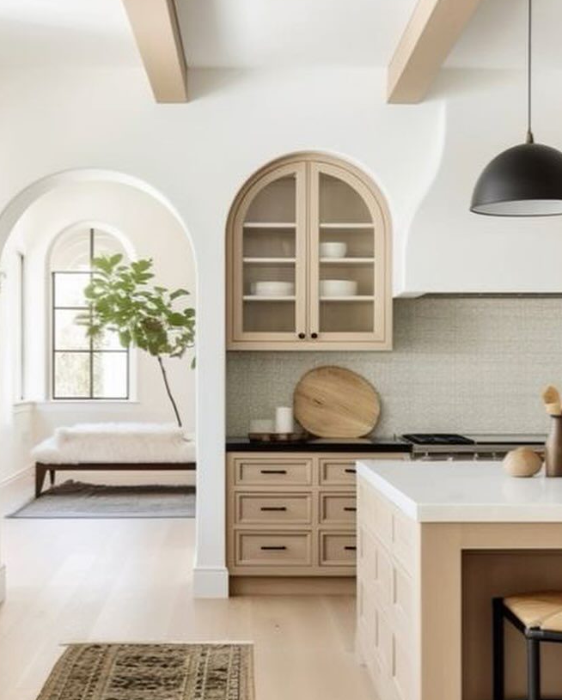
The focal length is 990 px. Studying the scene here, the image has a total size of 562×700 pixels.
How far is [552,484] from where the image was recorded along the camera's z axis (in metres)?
3.07

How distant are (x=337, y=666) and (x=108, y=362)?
26.5 feet

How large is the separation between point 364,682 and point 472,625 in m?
0.98

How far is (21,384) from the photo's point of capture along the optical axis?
427 inches

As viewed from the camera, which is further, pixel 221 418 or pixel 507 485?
pixel 221 418

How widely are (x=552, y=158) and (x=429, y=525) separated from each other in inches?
60.0

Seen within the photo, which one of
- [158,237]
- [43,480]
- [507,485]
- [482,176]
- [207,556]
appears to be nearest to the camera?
[507,485]

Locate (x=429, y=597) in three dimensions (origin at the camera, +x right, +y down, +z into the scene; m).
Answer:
(0.40, 0.66, 2.61)

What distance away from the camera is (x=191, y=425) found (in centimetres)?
1129

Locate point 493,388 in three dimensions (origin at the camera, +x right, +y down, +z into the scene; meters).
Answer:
(1.26, 0.23, 5.83)

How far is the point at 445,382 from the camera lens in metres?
5.83

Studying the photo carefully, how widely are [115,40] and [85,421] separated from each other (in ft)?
22.6

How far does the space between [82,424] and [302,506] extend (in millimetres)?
5336

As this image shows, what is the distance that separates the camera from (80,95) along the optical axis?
538cm

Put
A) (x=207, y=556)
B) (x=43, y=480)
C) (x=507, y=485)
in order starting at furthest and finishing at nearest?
1. (x=43, y=480)
2. (x=207, y=556)
3. (x=507, y=485)

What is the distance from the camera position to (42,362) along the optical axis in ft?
37.4

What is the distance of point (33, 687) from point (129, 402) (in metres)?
7.67

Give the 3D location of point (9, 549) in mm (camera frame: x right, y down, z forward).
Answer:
(-1836, 1350, 6637)

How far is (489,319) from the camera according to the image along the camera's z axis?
5.84 metres

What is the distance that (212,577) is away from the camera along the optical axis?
530 cm

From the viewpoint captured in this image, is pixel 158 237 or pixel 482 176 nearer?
pixel 482 176

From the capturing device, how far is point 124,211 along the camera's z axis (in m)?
11.5

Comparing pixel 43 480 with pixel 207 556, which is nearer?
pixel 207 556
